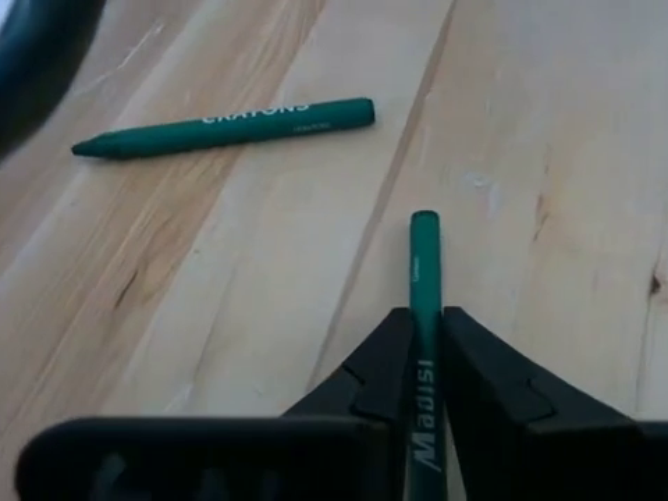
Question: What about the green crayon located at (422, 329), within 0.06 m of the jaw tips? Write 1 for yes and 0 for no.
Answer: 1

